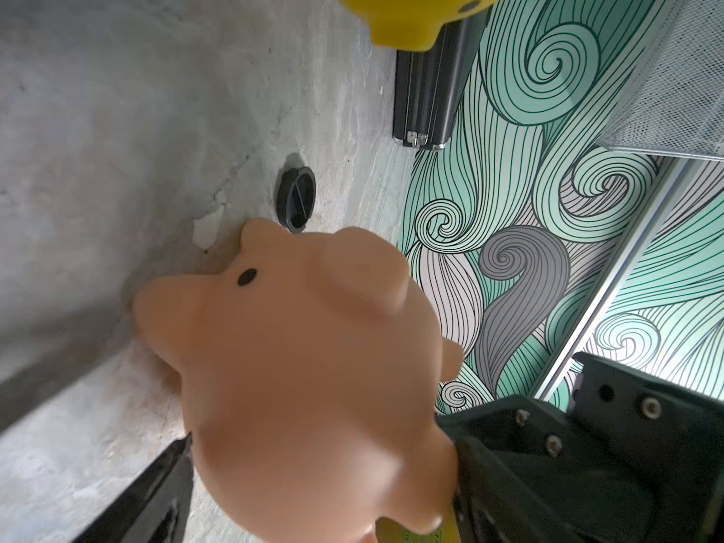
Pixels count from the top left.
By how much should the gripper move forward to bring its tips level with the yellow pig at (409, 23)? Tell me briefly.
About 3.4 inches.

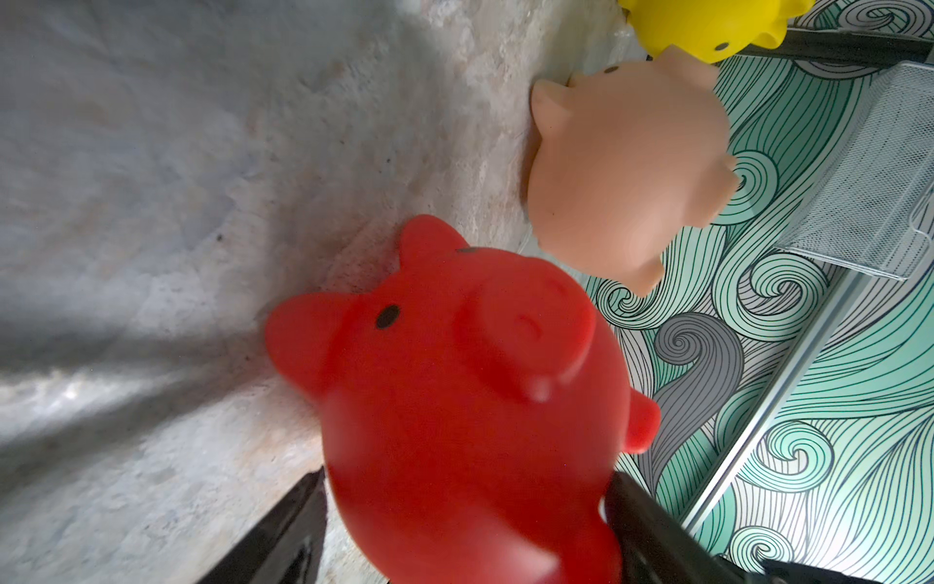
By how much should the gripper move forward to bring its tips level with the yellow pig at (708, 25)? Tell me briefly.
About 8.1 inches.

